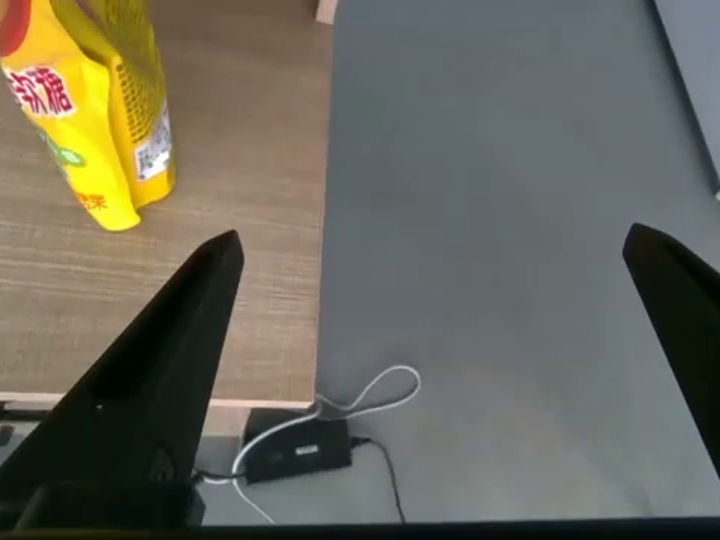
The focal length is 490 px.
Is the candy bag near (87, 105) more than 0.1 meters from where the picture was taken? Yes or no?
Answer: yes
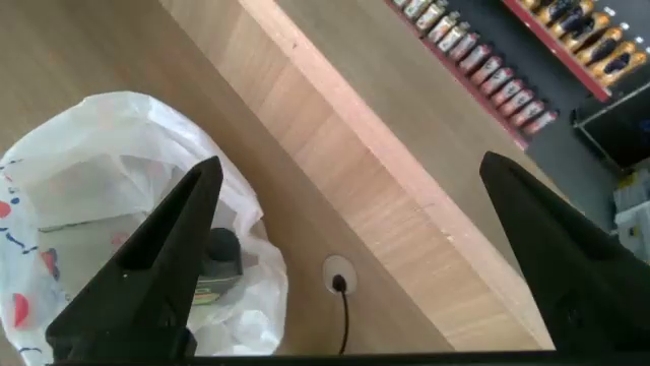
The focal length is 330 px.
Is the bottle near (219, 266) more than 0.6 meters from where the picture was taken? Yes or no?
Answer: no
